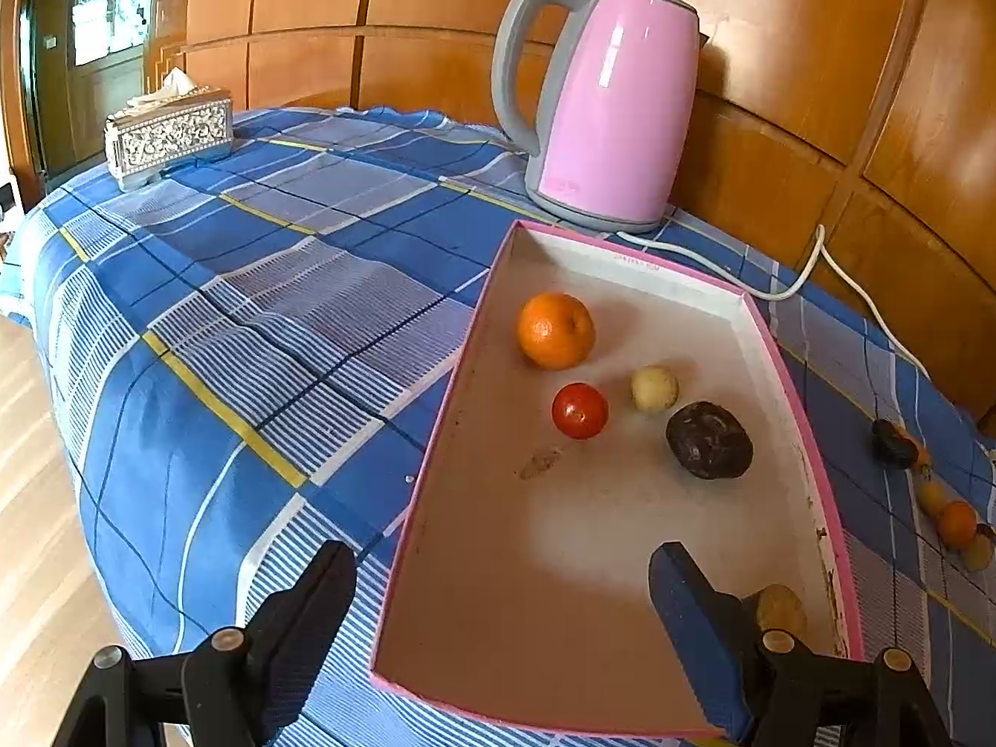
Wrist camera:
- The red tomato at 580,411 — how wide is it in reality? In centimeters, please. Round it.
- 3 centimeters
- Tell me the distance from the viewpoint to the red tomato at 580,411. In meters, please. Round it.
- Approximately 0.20 meters.
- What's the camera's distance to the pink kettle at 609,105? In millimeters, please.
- The depth is 307 millimeters.
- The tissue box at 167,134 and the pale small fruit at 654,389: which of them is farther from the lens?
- The tissue box is further away.
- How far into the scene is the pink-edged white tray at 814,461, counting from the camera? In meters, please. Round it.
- Around 0.20 meters.
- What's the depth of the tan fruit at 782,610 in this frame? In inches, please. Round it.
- The camera is 5 inches from the tan fruit at 782,610.
